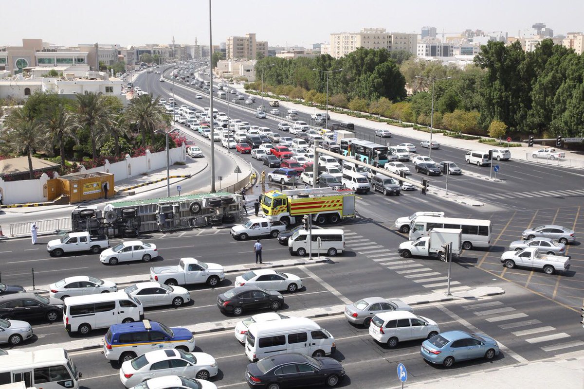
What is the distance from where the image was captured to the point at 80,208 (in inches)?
1596

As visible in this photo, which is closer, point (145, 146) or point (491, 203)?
point (491, 203)

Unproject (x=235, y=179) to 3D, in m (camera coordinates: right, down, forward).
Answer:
(-5.57, -1.52, 59.72)

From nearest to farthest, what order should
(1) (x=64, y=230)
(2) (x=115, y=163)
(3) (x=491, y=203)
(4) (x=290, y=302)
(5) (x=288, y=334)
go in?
1. (5) (x=288, y=334)
2. (4) (x=290, y=302)
3. (1) (x=64, y=230)
4. (3) (x=491, y=203)
5. (2) (x=115, y=163)

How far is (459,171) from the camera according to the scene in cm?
6334

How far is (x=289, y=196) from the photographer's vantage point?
42.6 metres

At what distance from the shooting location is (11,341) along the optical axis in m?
23.5

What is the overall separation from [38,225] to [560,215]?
38775 mm

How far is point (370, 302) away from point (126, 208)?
20360mm

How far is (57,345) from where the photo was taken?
23.6 metres

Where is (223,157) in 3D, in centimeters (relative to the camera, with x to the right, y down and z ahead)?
(-843, -459, 7438)

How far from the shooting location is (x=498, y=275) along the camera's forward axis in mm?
33500

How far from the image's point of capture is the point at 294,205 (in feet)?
139

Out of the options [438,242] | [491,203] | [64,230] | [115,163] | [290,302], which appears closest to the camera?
[290,302]

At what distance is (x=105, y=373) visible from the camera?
70.1 feet

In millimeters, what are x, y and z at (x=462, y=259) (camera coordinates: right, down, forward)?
(10358, 3956, 36719)

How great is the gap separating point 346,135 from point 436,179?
1521 cm

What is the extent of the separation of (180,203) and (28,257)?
10.7 metres

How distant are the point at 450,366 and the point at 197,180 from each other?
41617 mm

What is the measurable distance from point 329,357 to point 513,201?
34.1 metres

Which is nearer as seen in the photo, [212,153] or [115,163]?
[212,153]

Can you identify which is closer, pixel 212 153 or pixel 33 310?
pixel 33 310

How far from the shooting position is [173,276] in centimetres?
3056
